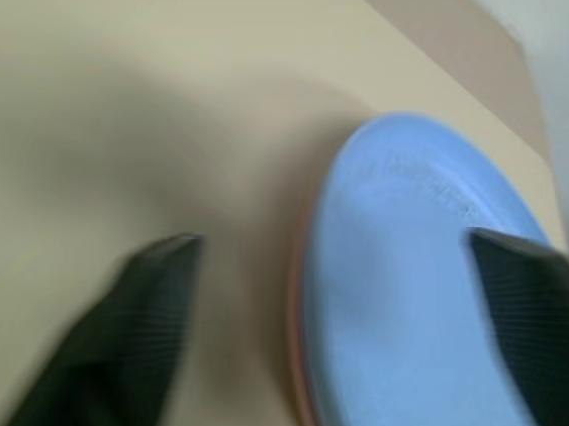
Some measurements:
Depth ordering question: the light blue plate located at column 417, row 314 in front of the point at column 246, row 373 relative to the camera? No.
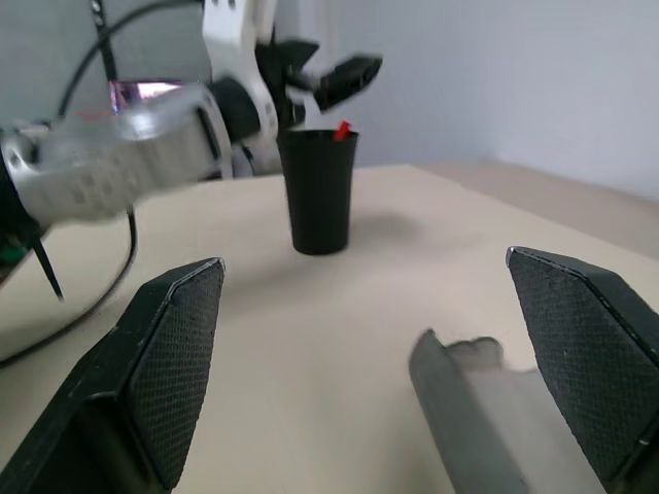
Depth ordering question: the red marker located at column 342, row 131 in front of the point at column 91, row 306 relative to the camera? No.
